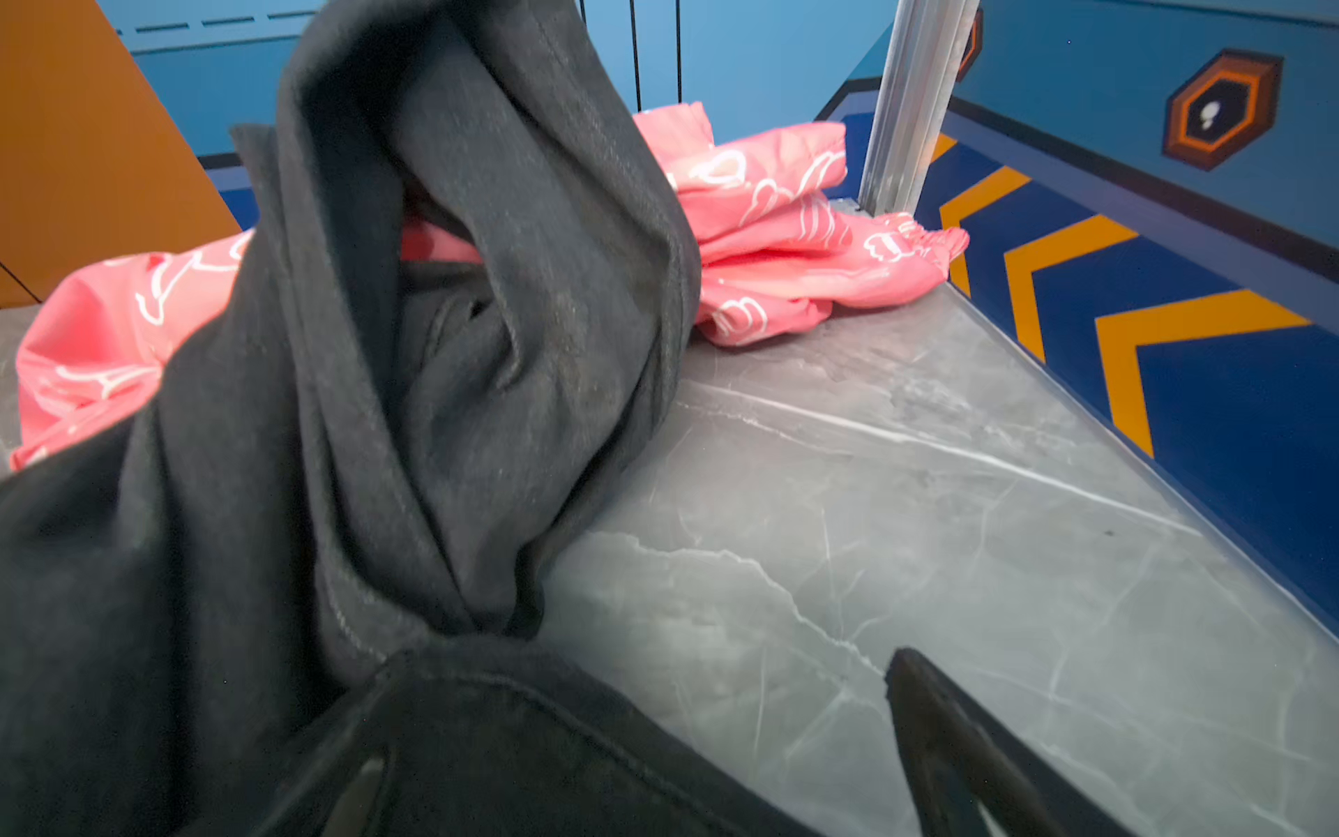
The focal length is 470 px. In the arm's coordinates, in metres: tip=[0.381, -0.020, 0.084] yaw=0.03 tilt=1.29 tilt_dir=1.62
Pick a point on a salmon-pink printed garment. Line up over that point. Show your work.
Salmon-pink printed garment: at (792, 257)
Going straight down, the gripper lands at: (663, 754)
Gap right in the picture ≈ 0.076 m
Gap up in the picture ≈ 0.199 m
Picture right, in the arm's axes = (cos(yaw), sin(yaw)) = (cos(0.03), sin(0.03)) = (1.000, 0.030)
Picture up, in the arm's axes = (-sin(yaw), cos(yaw)) = (-0.030, 1.000)
Move = gap right × picture right + gap up × picture up = 0.076 × (1.000, 0.030) + 0.199 × (-0.030, 1.000) = (0.070, 0.201) m
Target = tip + move = (0.381, -0.020) + (0.070, 0.201) = (0.451, 0.181) m
Distance to move = √(0.070² + 0.201²) = 0.213 m
Lined up to begin with (within 0.02 m)? 0.213 ≥ 0.02, so no
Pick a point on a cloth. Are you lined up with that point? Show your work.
Cloth: at (392, 428)
Going straight down, the gripper lands at: (663, 754)
Gap right in the picture ≈ -0.058 m
Gap up in the picture ≈ 0.043 m
Picture right, in the arm's axes = (cos(yaw), sin(yaw)) = (cos(0.03), sin(0.03)) = (1.000, 0.030)
Picture up, in the arm's axes = (-sin(yaw), cos(yaw)) = (-0.030, 1.000)
Move = gap right × picture right + gap up × picture up = -0.058 × (1.000, 0.030) + 0.043 × (-0.030, 1.000) = (-0.059, 0.041) m
Target = tip + move = (0.381, -0.020) + (-0.059, 0.041) = (0.322, 0.021) m
Distance to move = √((-0.059)² + 0.041²) = 0.072 m
Lined up (within 0.02 m)? 0.072 ≥ 0.02, so no
